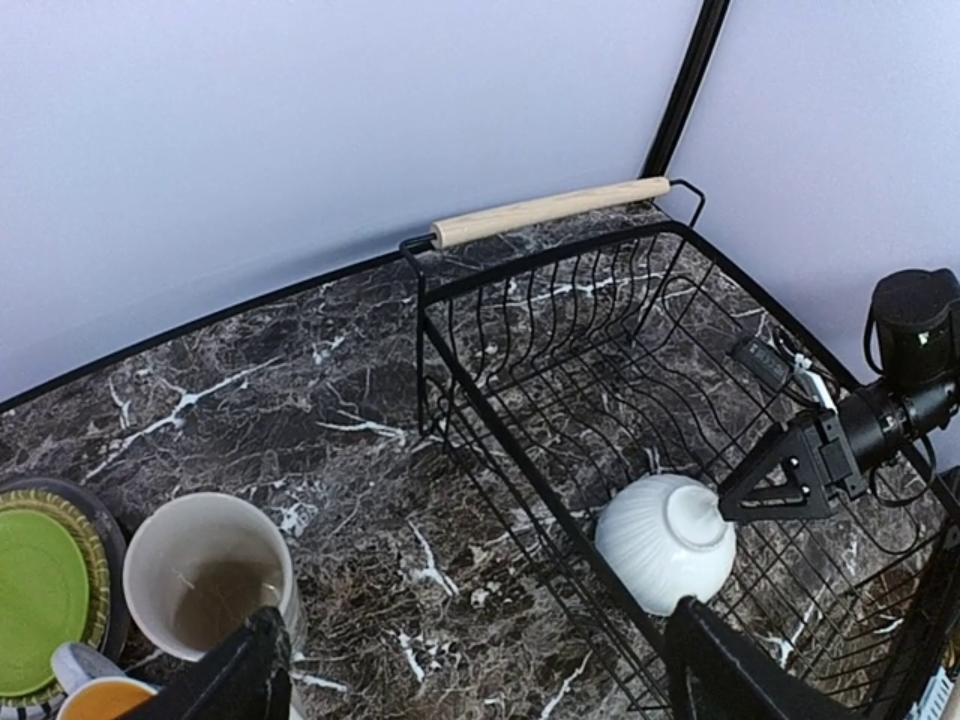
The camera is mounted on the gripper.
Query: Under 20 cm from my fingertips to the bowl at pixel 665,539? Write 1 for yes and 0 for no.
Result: 0
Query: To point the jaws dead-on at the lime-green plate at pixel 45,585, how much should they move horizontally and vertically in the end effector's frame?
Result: 31.2 cm to the left, then 17.0 cm down
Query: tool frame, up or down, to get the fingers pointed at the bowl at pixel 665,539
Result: down
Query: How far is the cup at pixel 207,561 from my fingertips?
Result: 26.2 cm
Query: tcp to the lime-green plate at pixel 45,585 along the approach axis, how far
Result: 10.9 cm
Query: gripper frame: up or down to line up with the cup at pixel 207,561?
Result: down
